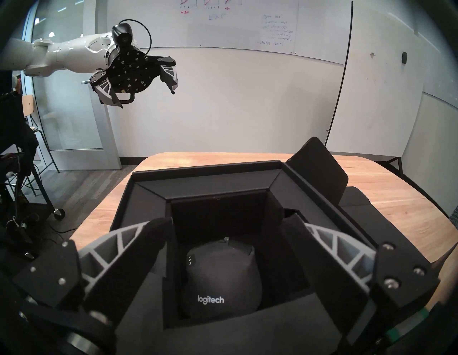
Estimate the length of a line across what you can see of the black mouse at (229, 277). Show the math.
Physical size ≈ 6.2 cm
Endpoints: (185, 285), (259, 272)
Apparent size = √((259 - 185)² + (285 - 272)²) = 75 px
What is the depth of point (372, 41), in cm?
119.6
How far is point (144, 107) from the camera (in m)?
1.709
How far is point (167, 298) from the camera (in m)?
0.104
